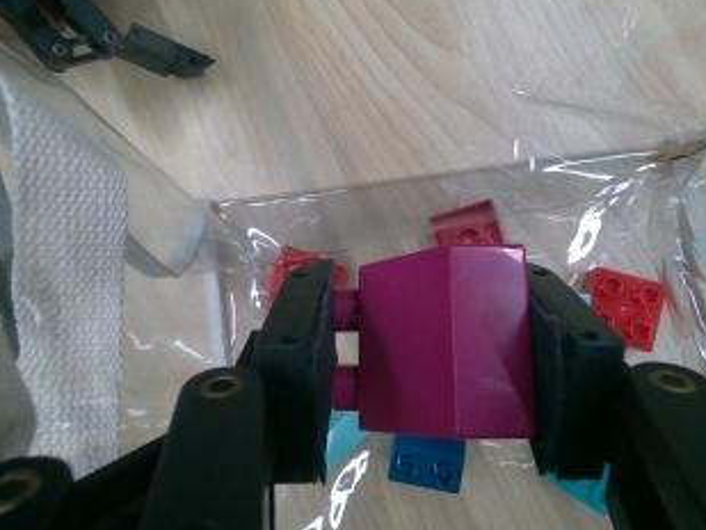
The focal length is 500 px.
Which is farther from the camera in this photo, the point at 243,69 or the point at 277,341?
the point at 243,69

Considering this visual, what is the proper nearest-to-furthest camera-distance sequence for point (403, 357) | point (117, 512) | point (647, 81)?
point (117, 512) → point (403, 357) → point (647, 81)

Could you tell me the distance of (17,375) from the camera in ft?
0.178

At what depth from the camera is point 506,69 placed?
0.250 meters

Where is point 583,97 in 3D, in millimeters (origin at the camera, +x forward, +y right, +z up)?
(245, 117, 85)

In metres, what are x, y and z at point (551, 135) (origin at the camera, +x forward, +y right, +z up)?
(0.245, 0.100, 0.065)

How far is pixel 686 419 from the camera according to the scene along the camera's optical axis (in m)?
0.060

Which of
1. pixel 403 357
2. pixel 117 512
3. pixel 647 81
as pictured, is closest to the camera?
pixel 117 512

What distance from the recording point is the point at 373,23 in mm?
260

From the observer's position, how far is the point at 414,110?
9.99 inches

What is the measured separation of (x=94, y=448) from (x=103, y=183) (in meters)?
0.071

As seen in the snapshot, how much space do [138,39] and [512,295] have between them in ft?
0.735

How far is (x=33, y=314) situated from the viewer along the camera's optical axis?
0.128 meters

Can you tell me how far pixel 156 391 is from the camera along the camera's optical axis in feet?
0.848

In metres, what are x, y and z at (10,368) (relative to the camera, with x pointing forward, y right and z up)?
(0.055, -0.037, -0.011)

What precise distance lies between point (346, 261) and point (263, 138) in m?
0.079

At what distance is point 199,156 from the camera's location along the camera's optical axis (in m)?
0.266

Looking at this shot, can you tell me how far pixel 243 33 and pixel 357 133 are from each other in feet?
0.279

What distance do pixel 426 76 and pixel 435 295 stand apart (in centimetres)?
19.8

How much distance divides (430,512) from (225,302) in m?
0.145

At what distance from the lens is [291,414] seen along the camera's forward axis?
76mm

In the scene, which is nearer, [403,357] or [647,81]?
[403,357]

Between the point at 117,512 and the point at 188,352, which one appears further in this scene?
the point at 188,352
